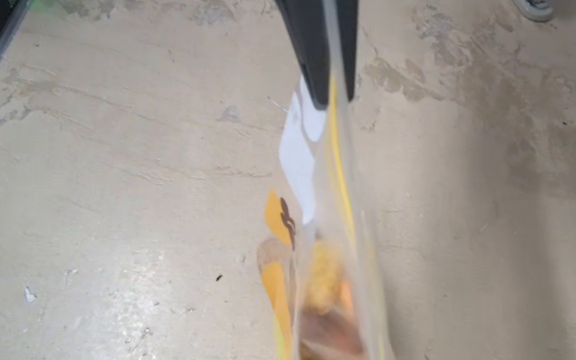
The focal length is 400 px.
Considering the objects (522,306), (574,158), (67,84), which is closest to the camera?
(522,306)

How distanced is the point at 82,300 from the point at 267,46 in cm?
23.5

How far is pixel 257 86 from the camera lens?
0.365 meters

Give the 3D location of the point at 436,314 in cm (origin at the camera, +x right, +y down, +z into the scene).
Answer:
(10.0, 8.5, 25.2)

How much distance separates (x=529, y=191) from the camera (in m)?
0.293

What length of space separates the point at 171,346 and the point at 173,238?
6.9 cm

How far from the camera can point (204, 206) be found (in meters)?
0.311

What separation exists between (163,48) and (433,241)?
27.4cm

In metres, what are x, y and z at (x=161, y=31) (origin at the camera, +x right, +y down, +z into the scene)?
(-0.102, -0.117, 0.402)

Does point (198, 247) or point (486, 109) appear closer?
point (198, 247)

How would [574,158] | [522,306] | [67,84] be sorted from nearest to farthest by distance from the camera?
[522,306] → [574,158] → [67,84]

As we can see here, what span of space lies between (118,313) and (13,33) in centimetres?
25.4

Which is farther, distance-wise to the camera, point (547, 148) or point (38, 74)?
point (38, 74)

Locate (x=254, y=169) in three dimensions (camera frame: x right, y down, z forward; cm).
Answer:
(-2.2, -0.6, 32.3)

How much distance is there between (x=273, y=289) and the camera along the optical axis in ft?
0.854

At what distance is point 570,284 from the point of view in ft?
0.824

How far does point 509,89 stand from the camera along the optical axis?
34.8 cm

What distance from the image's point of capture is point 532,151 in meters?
0.312

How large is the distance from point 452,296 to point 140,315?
7.94 inches

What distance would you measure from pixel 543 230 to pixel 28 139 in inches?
15.28

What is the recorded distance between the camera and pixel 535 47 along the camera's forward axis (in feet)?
1.220

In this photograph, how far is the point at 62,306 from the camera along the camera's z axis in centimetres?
28.4

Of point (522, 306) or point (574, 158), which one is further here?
point (574, 158)
